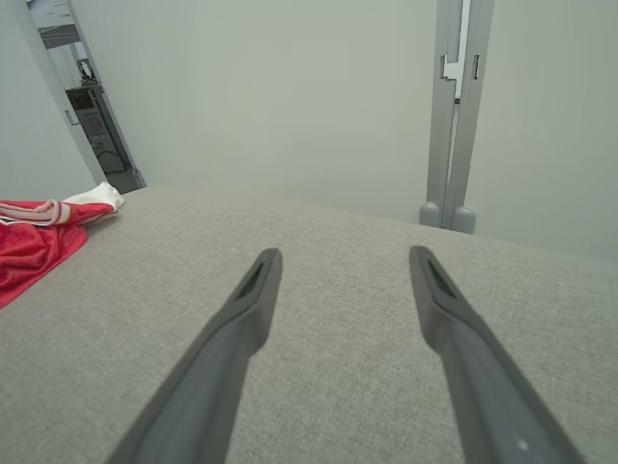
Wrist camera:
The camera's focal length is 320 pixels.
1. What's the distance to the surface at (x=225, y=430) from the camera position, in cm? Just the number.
6.6
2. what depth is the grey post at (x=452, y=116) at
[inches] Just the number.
20.7
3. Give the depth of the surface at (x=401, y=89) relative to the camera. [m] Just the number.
0.546
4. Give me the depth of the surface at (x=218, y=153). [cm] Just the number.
88.0
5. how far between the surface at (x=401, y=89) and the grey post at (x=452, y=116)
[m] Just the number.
0.102
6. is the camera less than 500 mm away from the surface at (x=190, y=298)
Yes
